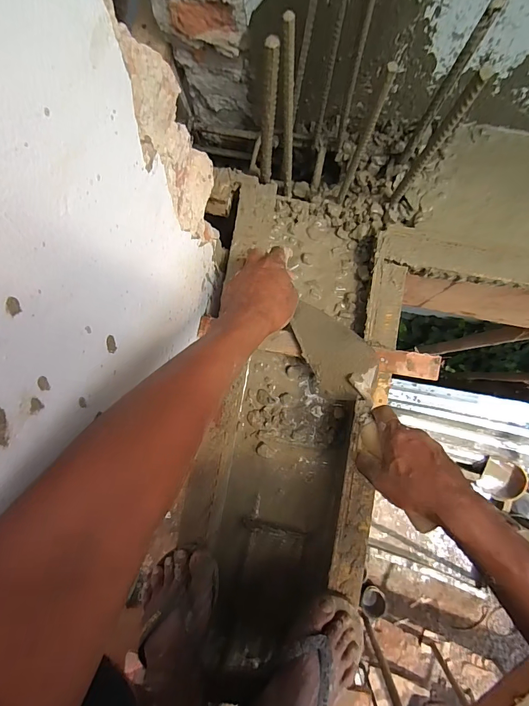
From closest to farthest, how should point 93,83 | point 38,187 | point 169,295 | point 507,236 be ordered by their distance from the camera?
point 38,187, point 93,83, point 169,295, point 507,236

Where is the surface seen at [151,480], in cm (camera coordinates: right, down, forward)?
(-7.2, 8.1, 23.3)

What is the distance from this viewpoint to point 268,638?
0.59m

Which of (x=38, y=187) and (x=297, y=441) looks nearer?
(x=38, y=187)

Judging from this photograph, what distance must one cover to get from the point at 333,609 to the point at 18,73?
604 mm

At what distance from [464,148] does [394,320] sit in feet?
0.98

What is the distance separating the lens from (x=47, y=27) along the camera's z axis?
184 mm

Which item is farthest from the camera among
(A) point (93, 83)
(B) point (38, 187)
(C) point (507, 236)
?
(C) point (507, 236)

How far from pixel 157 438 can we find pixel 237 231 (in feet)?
1.31

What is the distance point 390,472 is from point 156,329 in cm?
27.7

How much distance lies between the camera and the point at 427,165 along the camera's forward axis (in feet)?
1.95

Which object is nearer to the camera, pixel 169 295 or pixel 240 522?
pixel 169 295

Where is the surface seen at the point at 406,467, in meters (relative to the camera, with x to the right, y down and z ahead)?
(0.137, 0.112, 0.355)

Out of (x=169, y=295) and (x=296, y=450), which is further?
(x=296, y=450)

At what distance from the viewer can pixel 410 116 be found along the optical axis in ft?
1.97

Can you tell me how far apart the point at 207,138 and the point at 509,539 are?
31.55 inches

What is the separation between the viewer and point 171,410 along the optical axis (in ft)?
0.85

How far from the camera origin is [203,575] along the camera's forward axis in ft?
1.60

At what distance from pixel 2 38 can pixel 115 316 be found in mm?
171

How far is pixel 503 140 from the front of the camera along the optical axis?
59.4 cm

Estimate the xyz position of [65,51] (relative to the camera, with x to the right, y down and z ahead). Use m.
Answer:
(-0.100, -0.151, 0.199)

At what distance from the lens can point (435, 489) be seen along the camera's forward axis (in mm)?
333

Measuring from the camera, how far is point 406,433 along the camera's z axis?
38.4cm
